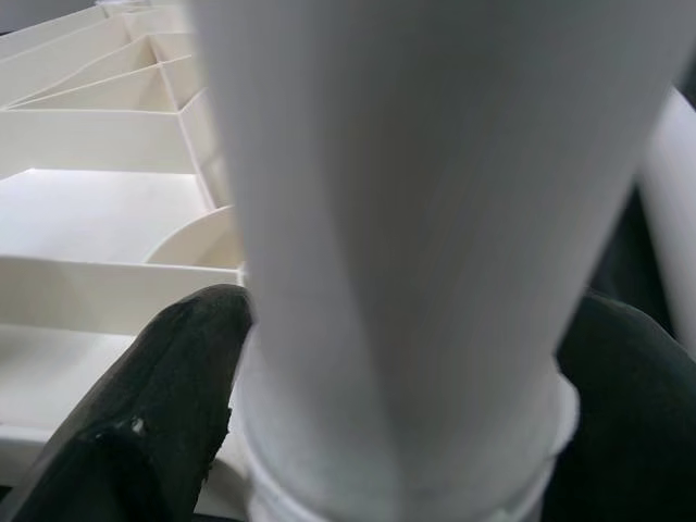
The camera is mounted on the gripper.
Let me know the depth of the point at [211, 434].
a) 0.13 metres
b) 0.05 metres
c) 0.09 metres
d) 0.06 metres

d) 0.06 metres

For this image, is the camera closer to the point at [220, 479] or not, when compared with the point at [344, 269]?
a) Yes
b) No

b) No

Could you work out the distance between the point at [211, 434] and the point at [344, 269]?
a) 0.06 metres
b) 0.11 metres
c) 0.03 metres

c) 0.03 metres

